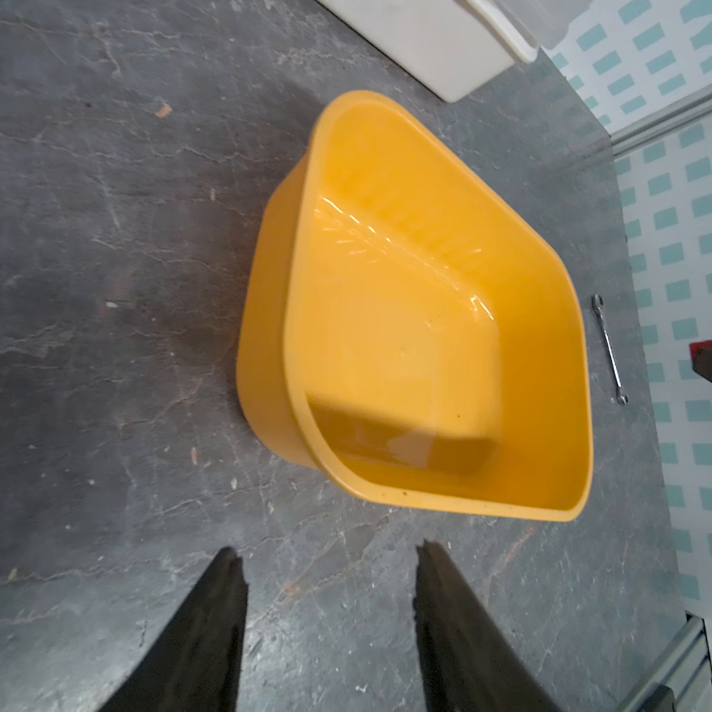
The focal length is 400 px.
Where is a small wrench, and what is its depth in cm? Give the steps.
Pixel: (597, 300)
Edges: (595, 294), (623, 404)
Span in the image = sqrt((623 - 595)**2 + (404 - 294)**2) = 114 px
Real span ~ 13.6 cm
Depth = focal length * real span / span in the image = 400 * 13.6 / 114 = 47.7 cm
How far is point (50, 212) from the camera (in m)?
0.15
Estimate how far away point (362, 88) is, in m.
0.28
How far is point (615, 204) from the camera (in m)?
0.64
